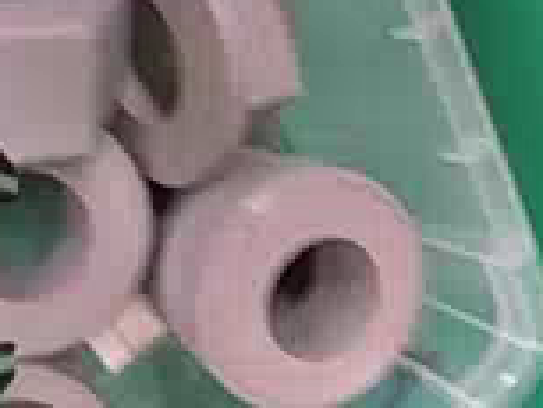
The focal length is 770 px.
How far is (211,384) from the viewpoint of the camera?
1.238 feet

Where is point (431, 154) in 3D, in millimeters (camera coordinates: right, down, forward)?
(59, -18, 283)

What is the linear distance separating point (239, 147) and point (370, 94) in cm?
5.4

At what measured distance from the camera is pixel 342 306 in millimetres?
327

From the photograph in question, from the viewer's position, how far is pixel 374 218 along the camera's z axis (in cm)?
29.1

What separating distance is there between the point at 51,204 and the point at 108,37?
4.55 inches

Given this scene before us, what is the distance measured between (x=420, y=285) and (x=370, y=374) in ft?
0.136

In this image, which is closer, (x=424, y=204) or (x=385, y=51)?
(x=385, y=51)

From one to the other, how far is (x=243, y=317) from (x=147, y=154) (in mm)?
77

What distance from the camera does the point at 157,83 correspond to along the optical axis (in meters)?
0.306

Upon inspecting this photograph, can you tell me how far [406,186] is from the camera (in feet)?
1.013

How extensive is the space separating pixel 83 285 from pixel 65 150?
0.061 meters

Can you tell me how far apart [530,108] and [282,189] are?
24.6 centimetres

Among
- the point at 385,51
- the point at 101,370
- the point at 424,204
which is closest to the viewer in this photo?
the point at 385,51

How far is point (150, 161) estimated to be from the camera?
306mm

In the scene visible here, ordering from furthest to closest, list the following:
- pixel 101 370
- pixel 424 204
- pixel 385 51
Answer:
pixel 101 370, pixel 424 204, pixel 385 51

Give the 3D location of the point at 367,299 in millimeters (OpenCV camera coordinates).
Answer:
(40, 40, 314)

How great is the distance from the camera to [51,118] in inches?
9.97

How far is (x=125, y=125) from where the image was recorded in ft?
1.013

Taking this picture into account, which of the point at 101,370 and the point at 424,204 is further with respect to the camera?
the point at 101,370

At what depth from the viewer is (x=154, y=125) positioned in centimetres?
30.3

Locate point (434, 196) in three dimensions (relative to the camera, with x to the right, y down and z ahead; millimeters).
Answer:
(64, -3, 298)

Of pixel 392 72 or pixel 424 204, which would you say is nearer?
pixel 392 72
